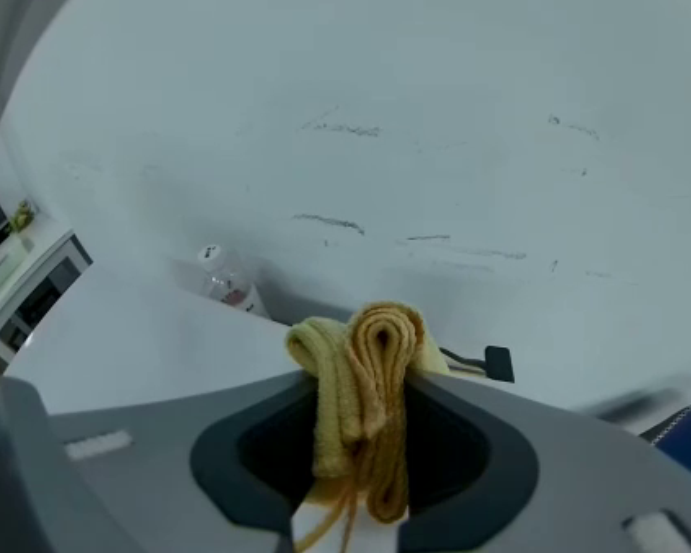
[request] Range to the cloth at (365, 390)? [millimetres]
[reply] 88 millimetres
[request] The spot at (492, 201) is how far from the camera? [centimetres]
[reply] 17.9 centimetres
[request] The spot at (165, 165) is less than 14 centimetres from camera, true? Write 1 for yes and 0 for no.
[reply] 0
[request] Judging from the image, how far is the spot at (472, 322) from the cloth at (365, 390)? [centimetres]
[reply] 25.2 centimetres
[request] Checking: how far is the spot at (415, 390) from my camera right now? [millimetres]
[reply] 84 millimetres
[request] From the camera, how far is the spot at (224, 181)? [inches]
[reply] 10.3 inches
